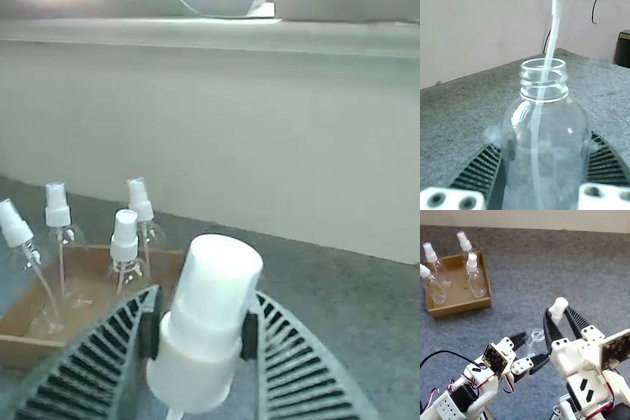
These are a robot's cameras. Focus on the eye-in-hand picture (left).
Seen from the camera, the spot at [307, 118] lies at a depth of 484 mm.
Seen from the camera, the box at [14, 345] lies at a depth of 380 mm.
Seen from the camera, the spot at [16, 403] lies at a depth of 78 mm.
Seen from the camera, the spot at [75, 66] lies at a depth of 584 mm.
Seen from the camera, the spot at [381, 170] lies at a depth of 477 mm.
Seen from the camera, the spot at [26, 161] lies at a depth of 718 mm.
Seen from the camera, the spot at [322, 258] lies at a depth of 523 mm.
